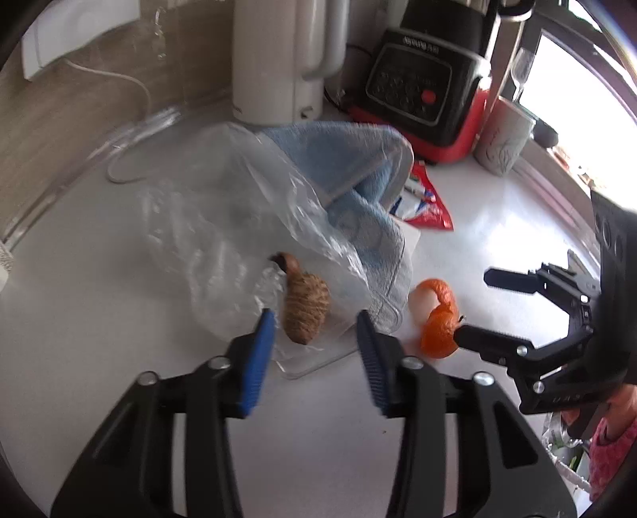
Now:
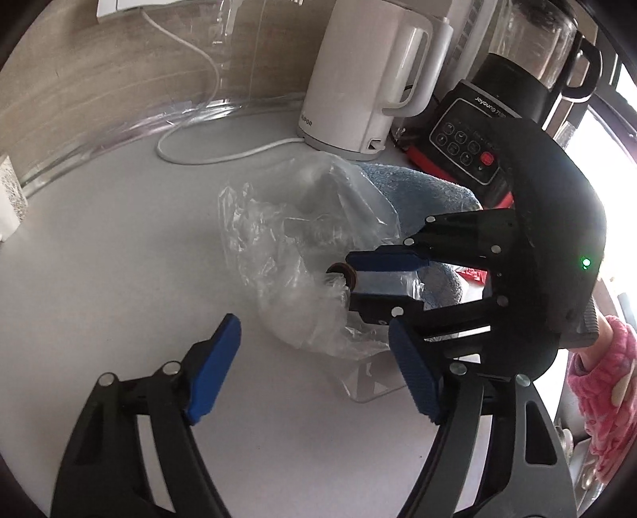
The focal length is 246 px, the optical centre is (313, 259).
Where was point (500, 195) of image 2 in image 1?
[454, 133]
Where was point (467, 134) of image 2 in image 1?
[402, 78]
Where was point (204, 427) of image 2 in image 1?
hidden
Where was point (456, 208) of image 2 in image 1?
[376, 151]
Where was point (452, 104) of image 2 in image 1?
[381, 53]
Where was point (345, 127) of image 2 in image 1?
[273, 104]
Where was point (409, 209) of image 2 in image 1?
[325, 166]
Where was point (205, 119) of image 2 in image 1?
[150, 133]
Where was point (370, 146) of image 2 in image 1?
[303, 116]
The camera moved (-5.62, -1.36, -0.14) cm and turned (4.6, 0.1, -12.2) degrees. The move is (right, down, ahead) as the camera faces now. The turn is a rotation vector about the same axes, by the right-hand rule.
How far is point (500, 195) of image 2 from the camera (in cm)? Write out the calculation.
Same point in image 1: (454, 133)
Lens distortion: too large to triangulate
Estimated depth ≈ 28.5 cm
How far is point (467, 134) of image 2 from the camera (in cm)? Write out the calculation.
Same point in image 1: (402, 78)
Lens distortion: too large to triangulate
Estimated depth ≈ 28.2 cm
